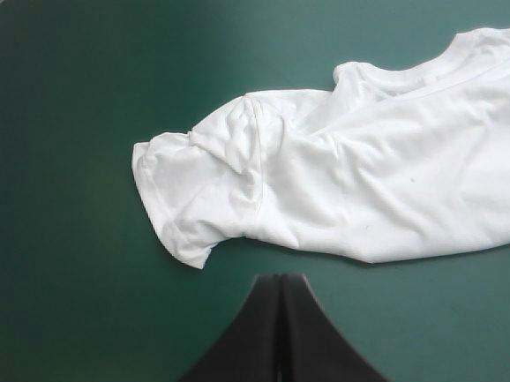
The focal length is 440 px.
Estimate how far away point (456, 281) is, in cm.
41.5
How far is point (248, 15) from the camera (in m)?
0.592
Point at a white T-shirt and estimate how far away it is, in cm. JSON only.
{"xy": [434, 158], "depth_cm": 47.1}
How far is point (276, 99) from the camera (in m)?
0.526
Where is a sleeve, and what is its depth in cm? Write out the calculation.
Position in the image: (198, 178)
Edges: (148, 215), (259, 165)
Apparent size = √((259 − 148)² + (215 − 165)²) = 122 px
Physical size ≈ 13.0 cm
Depth = focal length × physical size / apparent size = 440 × 13.0 / 122 = 46.9 cm
